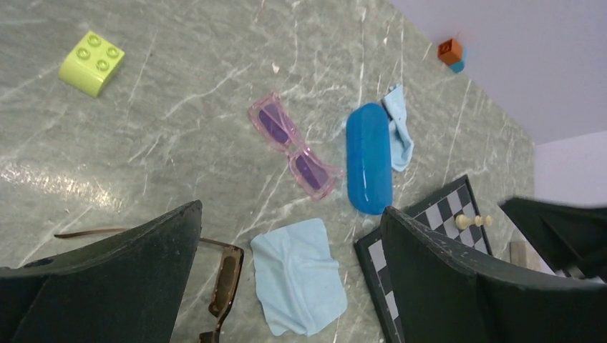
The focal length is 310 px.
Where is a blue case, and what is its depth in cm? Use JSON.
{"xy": [367, 138], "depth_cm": 42.8}
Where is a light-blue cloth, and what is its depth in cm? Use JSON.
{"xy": [298, 281], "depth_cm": 36.8}
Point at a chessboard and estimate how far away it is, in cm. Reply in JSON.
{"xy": [449, 203], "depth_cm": 53.8}
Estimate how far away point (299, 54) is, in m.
0.431
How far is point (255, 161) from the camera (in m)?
0.365
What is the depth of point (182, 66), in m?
0.334
